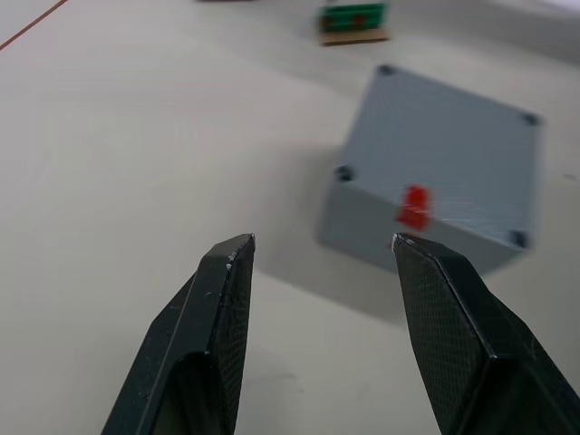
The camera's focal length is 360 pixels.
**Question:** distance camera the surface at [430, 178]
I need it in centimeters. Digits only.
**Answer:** 13.0

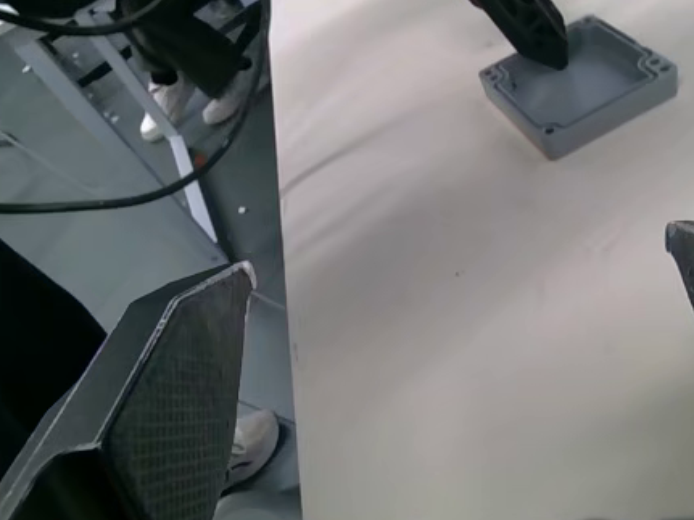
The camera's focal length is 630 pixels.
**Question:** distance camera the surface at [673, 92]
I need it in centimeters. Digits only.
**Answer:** 28.0

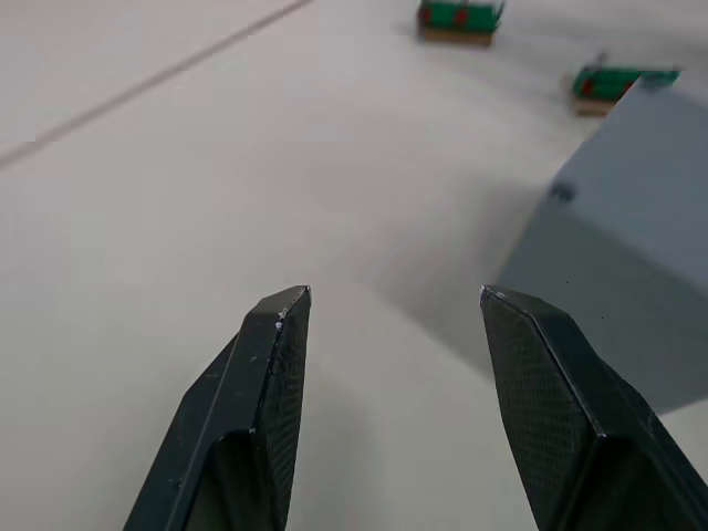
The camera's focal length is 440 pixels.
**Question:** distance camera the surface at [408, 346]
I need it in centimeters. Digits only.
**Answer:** 13.8

